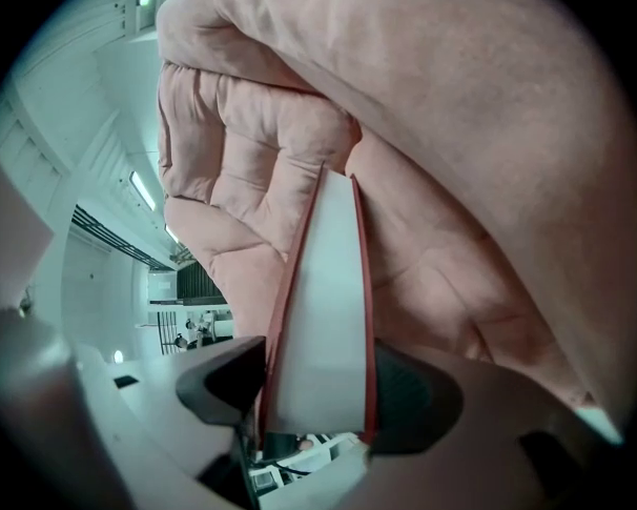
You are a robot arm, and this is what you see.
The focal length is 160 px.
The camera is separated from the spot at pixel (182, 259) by 388 cm.
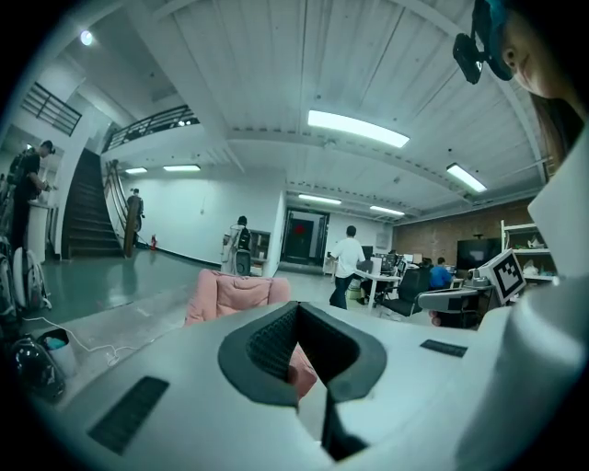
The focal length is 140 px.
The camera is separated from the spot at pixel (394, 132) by 114 cm.
